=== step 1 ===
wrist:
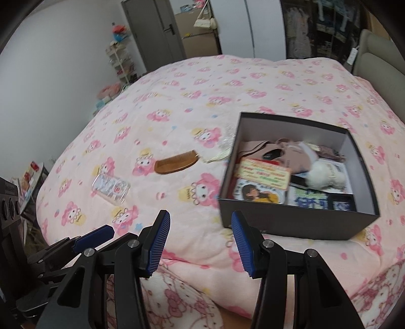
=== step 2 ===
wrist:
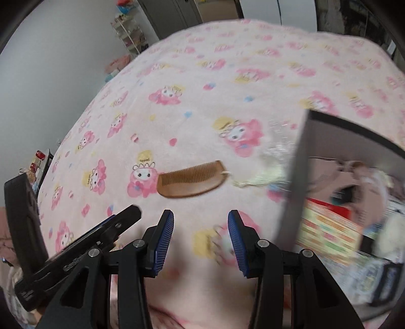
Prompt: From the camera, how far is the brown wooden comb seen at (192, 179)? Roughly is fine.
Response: about 26 cm

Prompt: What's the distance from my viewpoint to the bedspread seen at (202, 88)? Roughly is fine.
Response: about 36 cm

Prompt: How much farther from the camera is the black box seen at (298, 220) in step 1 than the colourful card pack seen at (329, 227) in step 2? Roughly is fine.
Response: 6 cm

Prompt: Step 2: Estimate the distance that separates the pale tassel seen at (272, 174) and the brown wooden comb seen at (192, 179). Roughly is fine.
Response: about 13 cm

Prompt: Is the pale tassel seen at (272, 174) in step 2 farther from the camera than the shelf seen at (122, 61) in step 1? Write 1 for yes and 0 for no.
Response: 0

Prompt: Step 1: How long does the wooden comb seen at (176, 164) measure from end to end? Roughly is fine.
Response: about 13 cm

